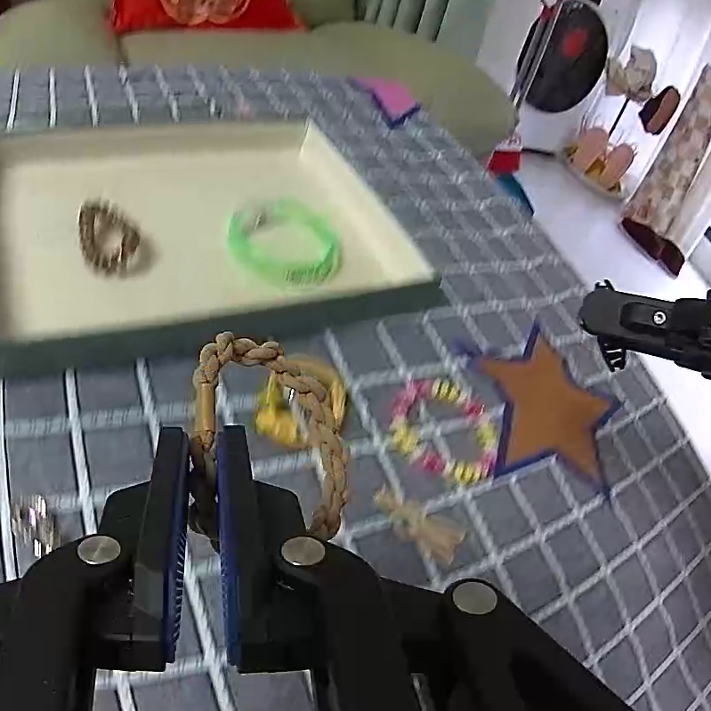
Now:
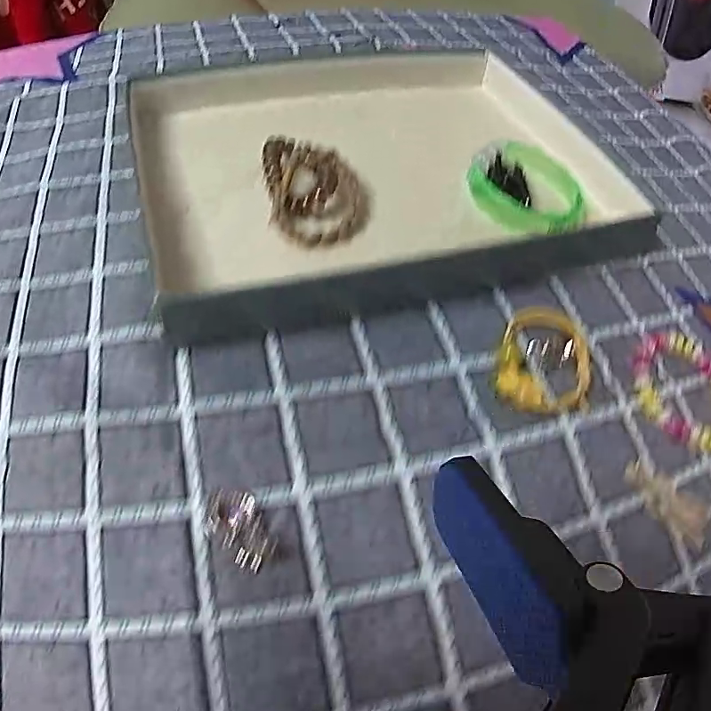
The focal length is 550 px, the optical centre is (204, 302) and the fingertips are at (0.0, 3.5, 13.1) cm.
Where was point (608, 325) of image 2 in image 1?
[373, 373]
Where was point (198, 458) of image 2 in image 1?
[7, 472]
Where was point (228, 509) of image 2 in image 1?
[27, 511]
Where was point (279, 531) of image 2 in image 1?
[67, 530]
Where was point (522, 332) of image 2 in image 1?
[285, 378]
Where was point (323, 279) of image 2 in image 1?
[112, 330]
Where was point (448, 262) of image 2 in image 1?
[227, 317]
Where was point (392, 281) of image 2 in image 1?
[175, 331]
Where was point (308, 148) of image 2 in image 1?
[118, 212]
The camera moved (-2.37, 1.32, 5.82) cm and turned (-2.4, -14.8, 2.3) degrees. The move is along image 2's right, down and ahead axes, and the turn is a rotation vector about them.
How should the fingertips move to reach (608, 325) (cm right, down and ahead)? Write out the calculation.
Match in image 1: (373, 373)
Lens distortion: too large to triangulate
Estimated depth ≈ 22.4 cm
Right of the camera ≈ 20.4 cm
Down from the camera ≈ 1.2 cm
Offset = (right, down, depth) − fingertips = (20.4, 1.2, 22.4) − (0.0, 3.5, 13.1) = (20.4, -2.3, 9.3) cm
Between the fingers? no
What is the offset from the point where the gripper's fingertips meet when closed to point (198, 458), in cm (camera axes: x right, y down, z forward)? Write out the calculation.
Match in image 1: (7, 472)
Lens distortion: too large to triangulate
Estimated depth ≈ 20.4 cm
Right of the camera ≈ -0.2 cm
Down from the camera ≈ 6.0 cm
Offset = (right, down, depth) − fingertips = (-0.2, 6.0, 20.4) − (0.0, 3.5, 13.1) = (-0.2, 2.5, 7.3) cm
Between the fingers? no
